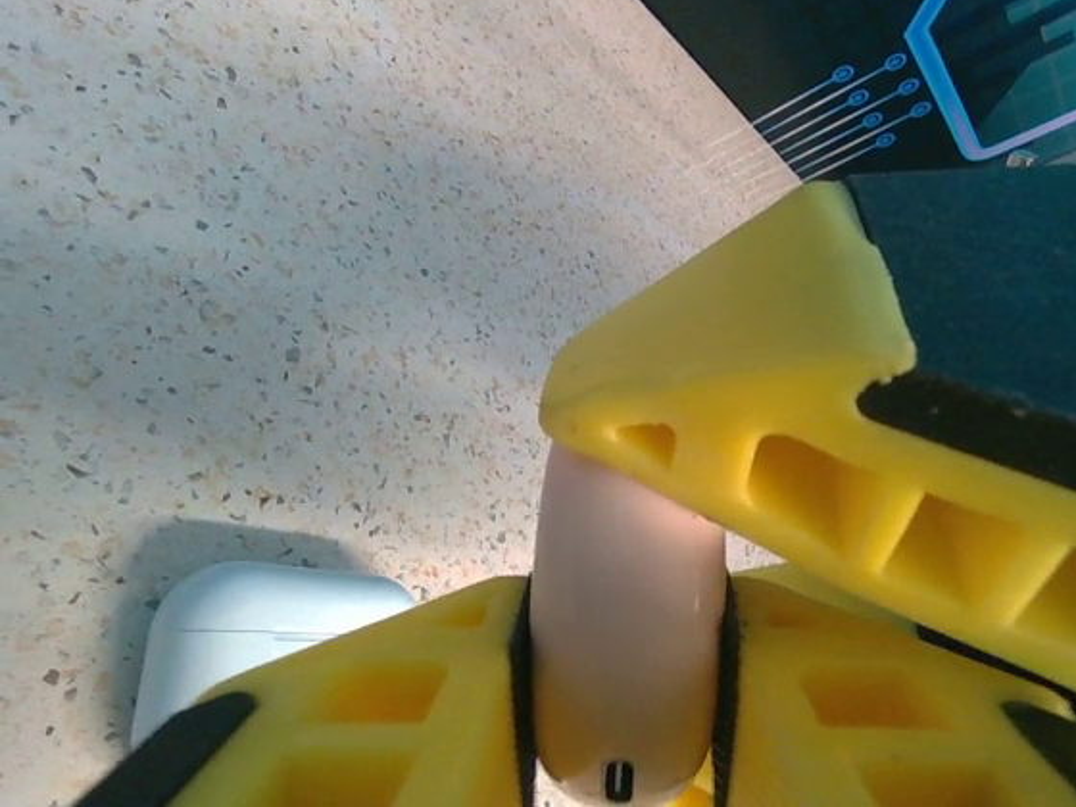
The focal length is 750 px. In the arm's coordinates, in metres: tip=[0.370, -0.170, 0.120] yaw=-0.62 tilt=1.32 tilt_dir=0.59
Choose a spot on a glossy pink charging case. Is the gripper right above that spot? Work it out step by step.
Glossy pink charging case: pixel (629, 625)
Where the gripper would land: (166, 718)
Offset right in the image ~ -0.016 m, after correcting for the viewing angle (in raw pixels, the point is right of the landing spot)
Offset up in the image ~ -0.007 m, after correcting for the viewing angle (in raw pixels, the point is above the landing spot)
Image right, in the arm's axes = (cos(yaw), sin(yaw)) = (cos(-0.62), sin(-0.62)) = (0.814, -0.581)
Image up, in the arm's axes = (-sin(yaw), cos(yaw)) = (0.581, 0.814)
Move = offset right * image right + offset up * image up = -0.016 * (0.814, -0.581) + (-0.007) * (0.581, 0.814) = (-0.017, 0.004) m
New position = tip + move = (0.370, -0.170) + (-0.017, 0.004) = (0.353, -0.166) m
Distance to move = sqrt((-0.017)**2 + 0.004**2) = 0.017 m
Lined up (within 0.02 m)? 0.017 < 0.02, so yes
